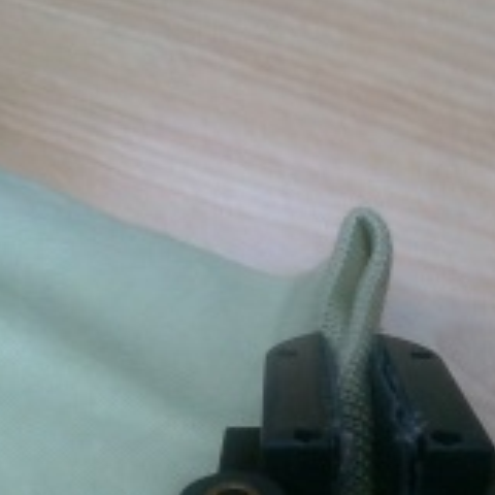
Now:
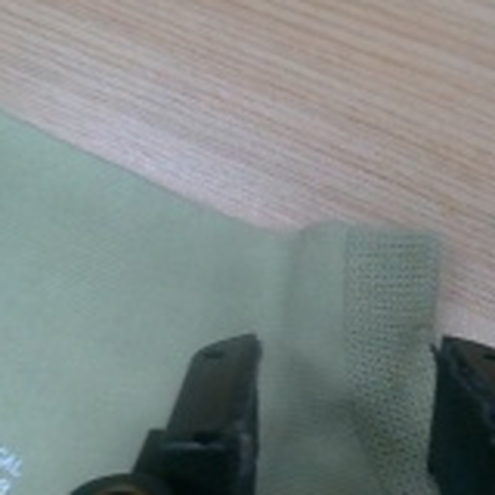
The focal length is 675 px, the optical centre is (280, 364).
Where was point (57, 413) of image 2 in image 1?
[446, 38]
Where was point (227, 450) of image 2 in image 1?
on the gripper
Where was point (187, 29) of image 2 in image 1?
out of view
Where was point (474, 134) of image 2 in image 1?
out of view
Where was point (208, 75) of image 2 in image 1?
out of view
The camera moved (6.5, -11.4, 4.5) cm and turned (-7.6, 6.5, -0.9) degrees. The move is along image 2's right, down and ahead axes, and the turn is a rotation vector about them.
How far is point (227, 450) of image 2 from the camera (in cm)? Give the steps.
Same point in image 1: it moves with the camera, so can't triangulate
Depth: about 7.1 cm
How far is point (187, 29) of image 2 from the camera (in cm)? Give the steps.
Same point in image 1: out of view, so can't triangulate
Depth: about 14.6 cm
